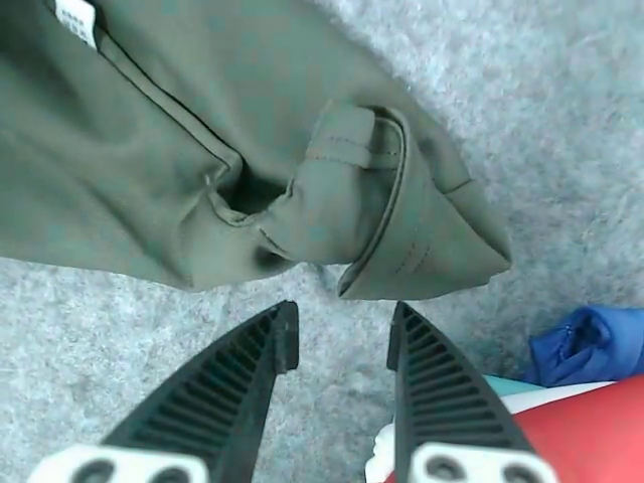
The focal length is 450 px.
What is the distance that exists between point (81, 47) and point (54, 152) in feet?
0.116

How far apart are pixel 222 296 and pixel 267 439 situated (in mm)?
70

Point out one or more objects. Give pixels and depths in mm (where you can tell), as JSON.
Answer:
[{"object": "red shirt", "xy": [574, 434]}, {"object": "blue garment", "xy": [595, 341], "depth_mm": 177}]

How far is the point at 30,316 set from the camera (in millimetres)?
179

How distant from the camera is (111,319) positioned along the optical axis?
0.183 m

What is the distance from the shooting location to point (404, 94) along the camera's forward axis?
0.549 feet

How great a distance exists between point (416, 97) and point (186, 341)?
135 millimetres

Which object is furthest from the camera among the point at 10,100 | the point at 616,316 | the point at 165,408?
the point at 616,316

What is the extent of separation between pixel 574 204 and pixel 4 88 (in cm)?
21.3

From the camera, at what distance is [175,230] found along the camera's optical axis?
0.162m

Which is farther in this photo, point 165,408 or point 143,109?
point 143,109

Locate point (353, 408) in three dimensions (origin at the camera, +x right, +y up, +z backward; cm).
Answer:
(1.0, -7.4, -20.3)

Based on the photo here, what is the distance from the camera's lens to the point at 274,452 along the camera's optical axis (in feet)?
0.671

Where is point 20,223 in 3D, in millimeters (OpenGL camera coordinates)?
(-108, 6, -158)

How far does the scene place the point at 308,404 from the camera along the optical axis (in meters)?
0.201

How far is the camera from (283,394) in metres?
0.198

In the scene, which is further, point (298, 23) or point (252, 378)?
point (298, 23)

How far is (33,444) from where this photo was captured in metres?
0.192
